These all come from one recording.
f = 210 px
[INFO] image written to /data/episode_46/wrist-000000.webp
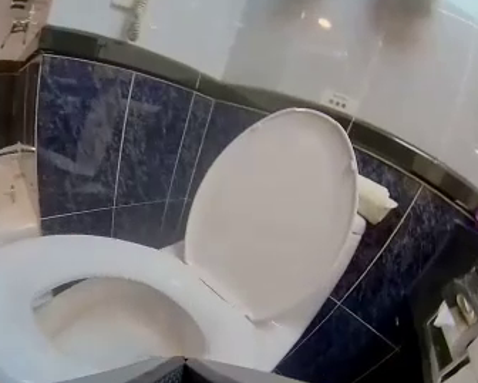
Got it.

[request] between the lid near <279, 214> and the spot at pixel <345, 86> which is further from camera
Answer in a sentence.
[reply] Between the lid near <279, 214> and the spot at pixel <345, 86>, the object deeper in the scene is the spot at pixel <345, 86>.
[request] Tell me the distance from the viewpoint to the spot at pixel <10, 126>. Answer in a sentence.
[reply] The spot at pixel <10, 126> sits 0.705 m from the camera.
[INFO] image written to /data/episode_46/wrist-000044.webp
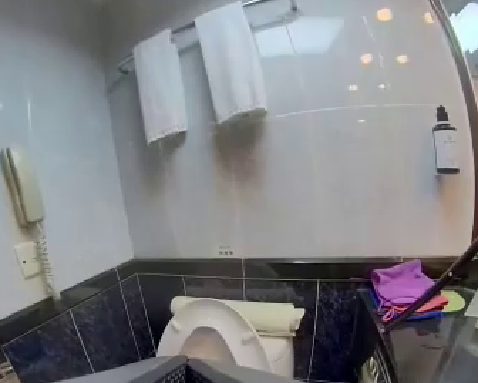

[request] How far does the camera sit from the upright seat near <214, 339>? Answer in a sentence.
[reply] The upright seat near <214, 339> lies at roughly 0.460 m from the camera.
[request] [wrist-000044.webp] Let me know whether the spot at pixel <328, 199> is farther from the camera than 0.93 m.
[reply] No
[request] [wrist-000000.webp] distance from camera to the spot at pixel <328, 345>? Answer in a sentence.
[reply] The scene depth at the spot at pixel <328, 345> is 0.584 m.
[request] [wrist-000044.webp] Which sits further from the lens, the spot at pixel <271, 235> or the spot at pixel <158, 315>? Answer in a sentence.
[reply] Between the spot at pixel <158, 315> and the spot at pixel <271, 235>, the one lying at greater depth is the spot at pixel <158, 315>.
